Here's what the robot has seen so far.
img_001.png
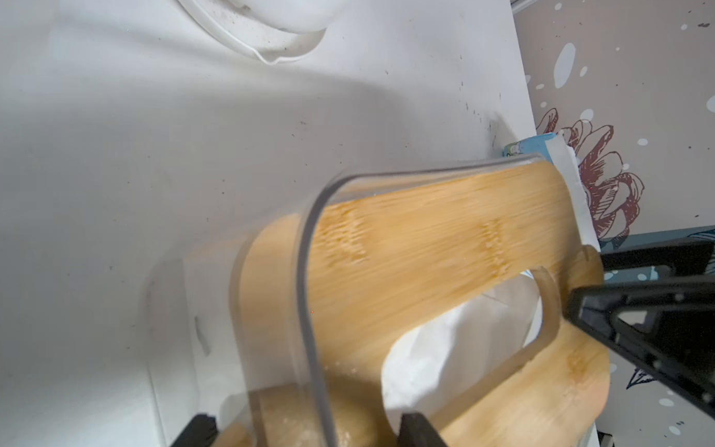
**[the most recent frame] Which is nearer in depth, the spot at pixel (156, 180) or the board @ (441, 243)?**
The board @ (441, 243)

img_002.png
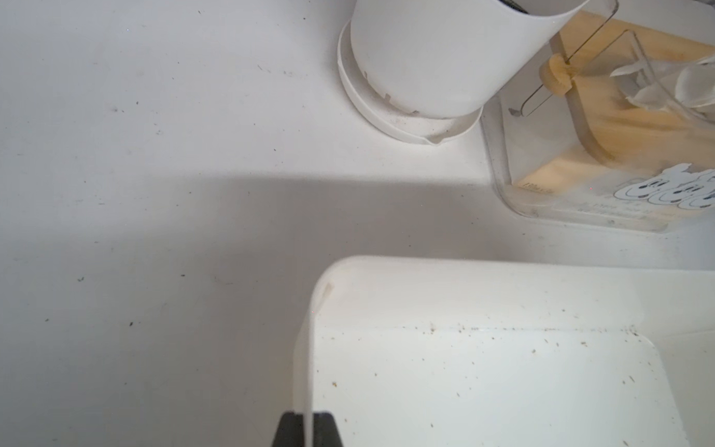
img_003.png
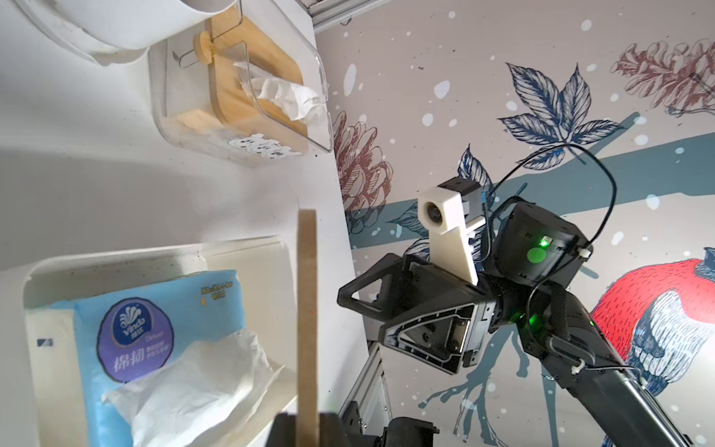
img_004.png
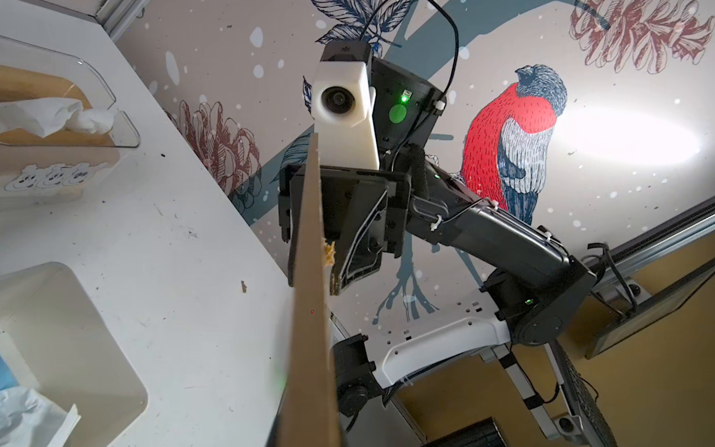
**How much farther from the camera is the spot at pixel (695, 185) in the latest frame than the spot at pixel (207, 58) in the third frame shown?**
50.0 cm

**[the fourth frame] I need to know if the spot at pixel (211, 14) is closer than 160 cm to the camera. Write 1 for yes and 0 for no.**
1

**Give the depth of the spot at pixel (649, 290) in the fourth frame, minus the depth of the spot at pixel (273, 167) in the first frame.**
62.6 cm

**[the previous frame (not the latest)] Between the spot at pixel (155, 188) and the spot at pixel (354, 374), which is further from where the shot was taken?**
The spot at pixel (354, 374)

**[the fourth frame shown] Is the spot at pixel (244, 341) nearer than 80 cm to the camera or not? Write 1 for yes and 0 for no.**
1

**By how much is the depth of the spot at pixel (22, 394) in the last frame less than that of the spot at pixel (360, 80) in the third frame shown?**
61.6 cm

